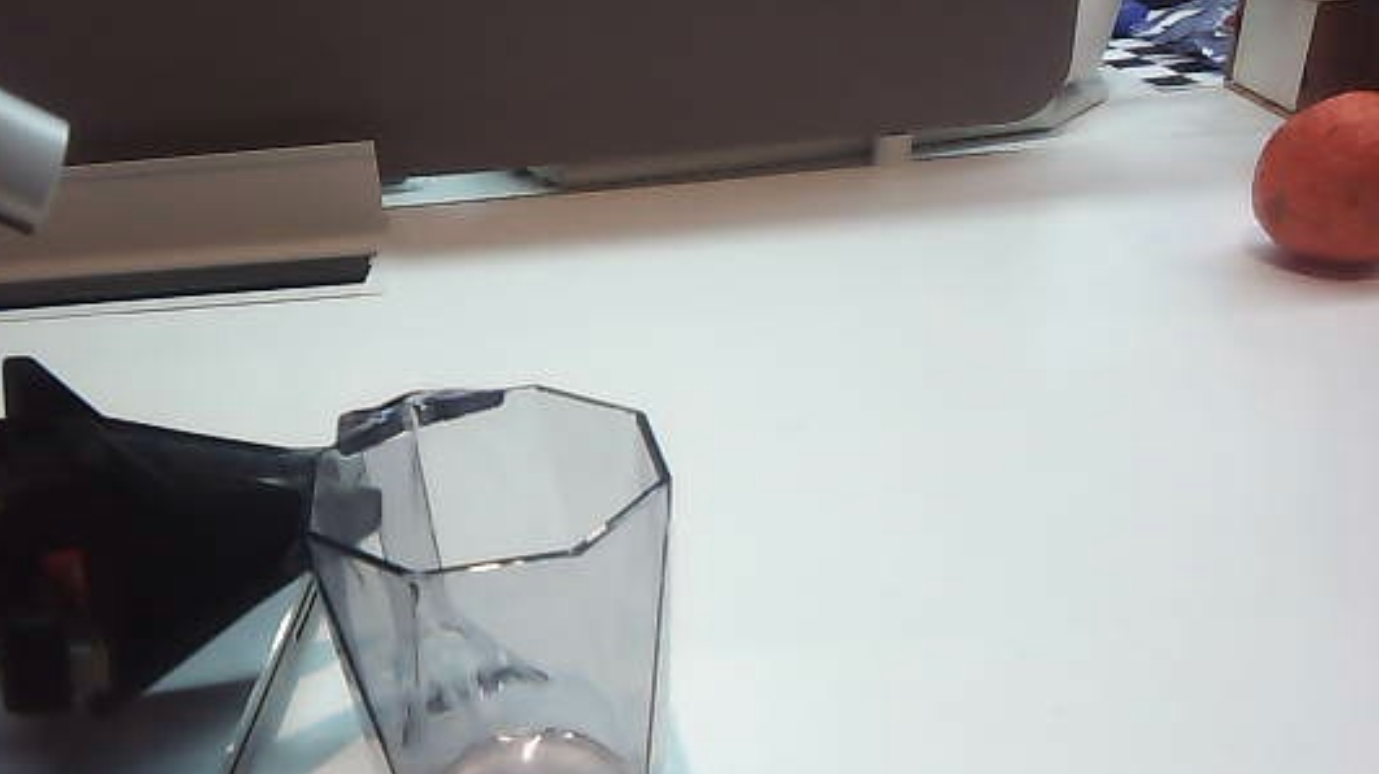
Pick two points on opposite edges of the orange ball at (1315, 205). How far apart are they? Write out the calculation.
Real size ~ 6.9 cm
Endpoints: (1315, 105), (1315, 261)
Size in pixels = 261 - 105 = 156 px
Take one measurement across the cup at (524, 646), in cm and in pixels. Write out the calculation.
Real size ~ 7.1 cm
Endpoints: (338, 646), (658, 646)
Size in pixels = 658 - 338 = 320 px
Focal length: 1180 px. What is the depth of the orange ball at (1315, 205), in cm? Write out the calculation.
Distance from the camera = focal length * real size / size in pixels = 1180 * 6.9 / 156 = 52.2 cm
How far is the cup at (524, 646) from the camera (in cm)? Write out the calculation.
Distance from the camera = focal length * real size / size in pixels = 1180 * 7.1 / 320 = 26.2 cm
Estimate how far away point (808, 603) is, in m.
0.370
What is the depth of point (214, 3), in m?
0.691
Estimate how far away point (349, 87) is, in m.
0.717
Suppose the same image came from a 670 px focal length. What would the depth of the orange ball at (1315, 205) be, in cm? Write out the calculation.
Distance from the camera = focal length * real size / size in pixels = 670 * 6.9 / 156 = 29.6 cm
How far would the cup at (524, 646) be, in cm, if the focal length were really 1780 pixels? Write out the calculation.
Distance from the camera = focal length * real size / size in pixels = 1780 * 7.1 / 320 = 39.5 cm
